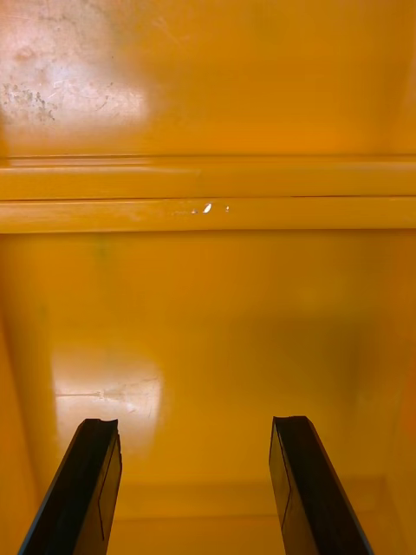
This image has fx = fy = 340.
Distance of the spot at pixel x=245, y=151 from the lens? 21.2 centimeters.
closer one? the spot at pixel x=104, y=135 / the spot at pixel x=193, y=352 The spot at pixel x=104, y=135.
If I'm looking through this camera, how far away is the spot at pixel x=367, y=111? 20.6 centimeters.
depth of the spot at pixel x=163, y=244 22.9 centimeters.
